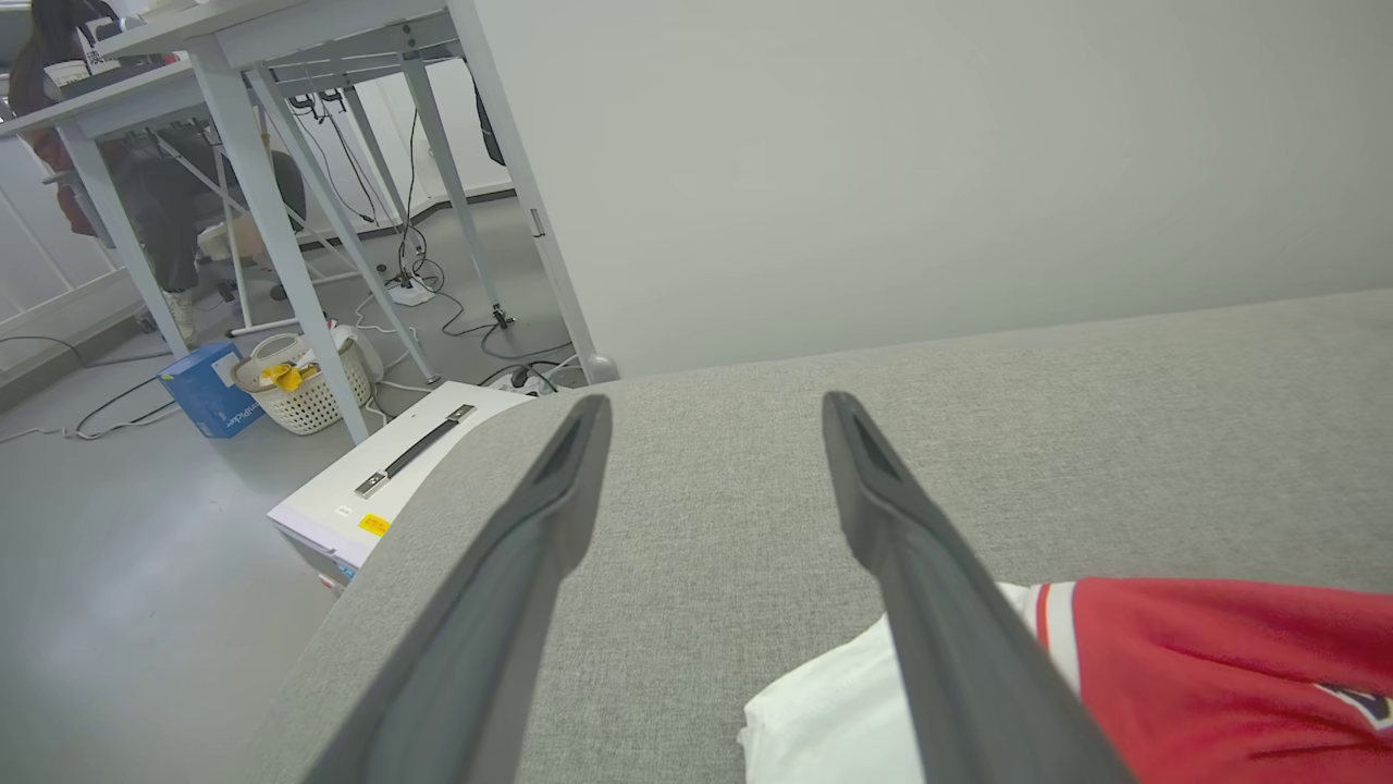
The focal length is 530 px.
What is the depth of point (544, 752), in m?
0.204
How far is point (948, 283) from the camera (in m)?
0.571
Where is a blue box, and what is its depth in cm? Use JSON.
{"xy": [220, 406], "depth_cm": 115.4}
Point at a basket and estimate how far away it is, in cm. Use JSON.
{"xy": [301, 409], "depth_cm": 107.1}
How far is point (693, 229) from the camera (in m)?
0.582
